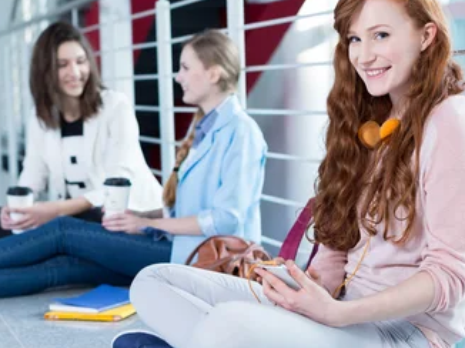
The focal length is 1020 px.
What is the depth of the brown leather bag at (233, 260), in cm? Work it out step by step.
Edge pixels: (198, 245), (269, 260)
Physical span ≈ 16.0 cm
Span in pixels = √((269 - 198)² + (260 - 245)²) = 73 px
Distance from the camera = focal length × physical span / span in pixels = 1020 × 16.0 / 73 = 223.6 cm
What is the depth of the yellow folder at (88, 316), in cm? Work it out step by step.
Edge pixels: (44, 319), (135, 311)
Physical span ≈ 22.3 cm
Span in pixels = √((135 - 44)² + (319 - 311)²) = 91 px
Distance from the camera = focal length × physical span / span in pixels = 1020 × 22.3 / 91 = 250.0 cm
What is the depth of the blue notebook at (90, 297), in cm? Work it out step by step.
Edge pixels: (49, 310), (127, 288)
Physical span ≈ 20.4 cm
Span in pixels = √((127 - 49)² + (310 - 288)²) = 81 px
Distance from the camera = focal length × physical span / span in pixels = 1020 × 20.4 / 81 = 256.9 cm
